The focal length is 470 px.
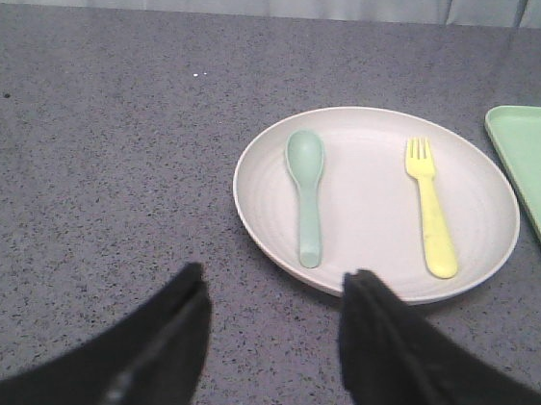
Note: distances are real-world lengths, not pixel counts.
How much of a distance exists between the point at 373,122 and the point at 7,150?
1.150ft

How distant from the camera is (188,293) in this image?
0.330ft

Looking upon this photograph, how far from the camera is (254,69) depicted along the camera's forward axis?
22.68 inches

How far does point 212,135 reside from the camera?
0.48 meters

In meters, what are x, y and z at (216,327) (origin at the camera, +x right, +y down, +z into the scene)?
(-0.036, 0.083, 0.318)

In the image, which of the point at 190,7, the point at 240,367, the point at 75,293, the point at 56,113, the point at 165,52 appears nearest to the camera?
the point at 240,367

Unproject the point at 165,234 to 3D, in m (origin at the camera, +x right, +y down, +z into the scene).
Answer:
(-0.083, 0.025, 0.378)

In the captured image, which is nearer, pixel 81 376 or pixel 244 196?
pixel 81 376

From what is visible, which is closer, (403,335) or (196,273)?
(403,335)

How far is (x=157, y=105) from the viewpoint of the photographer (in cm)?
51.4

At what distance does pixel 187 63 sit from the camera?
0.59 meters

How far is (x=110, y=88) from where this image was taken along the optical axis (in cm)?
53.8

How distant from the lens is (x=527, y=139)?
47.2 centimetres

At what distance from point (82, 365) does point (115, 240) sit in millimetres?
313

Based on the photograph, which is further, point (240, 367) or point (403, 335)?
point (240, 367)

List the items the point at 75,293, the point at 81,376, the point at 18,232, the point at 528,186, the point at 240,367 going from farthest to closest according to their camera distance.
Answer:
the point at 528,186
the point at 18,232
the point at 75,293
the point at 240,367
the point at 81,376

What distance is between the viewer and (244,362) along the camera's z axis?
0.30m

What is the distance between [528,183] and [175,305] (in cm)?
41.9

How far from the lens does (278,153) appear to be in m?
0.43

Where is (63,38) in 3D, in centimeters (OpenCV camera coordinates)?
(-27.1, -21.4, 62.7)

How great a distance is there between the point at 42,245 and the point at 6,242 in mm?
29

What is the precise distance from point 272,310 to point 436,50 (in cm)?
45.8

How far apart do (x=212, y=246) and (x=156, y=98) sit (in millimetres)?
228
